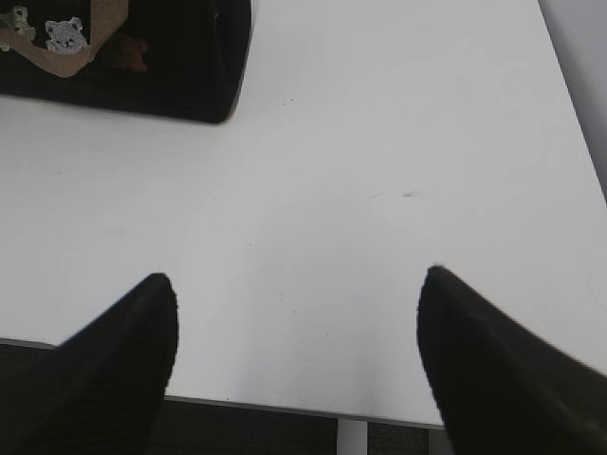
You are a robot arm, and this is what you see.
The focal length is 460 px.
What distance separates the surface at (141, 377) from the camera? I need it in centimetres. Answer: roughly 9.6 centimetres
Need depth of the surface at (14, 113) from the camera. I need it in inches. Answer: roughly 15.8 inches
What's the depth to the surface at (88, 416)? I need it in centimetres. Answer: roughly 7.3 centimetres
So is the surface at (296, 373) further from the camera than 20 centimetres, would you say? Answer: yep
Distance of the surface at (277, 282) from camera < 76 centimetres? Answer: yep
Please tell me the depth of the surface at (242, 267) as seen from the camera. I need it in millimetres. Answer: roughly 340 millimetres
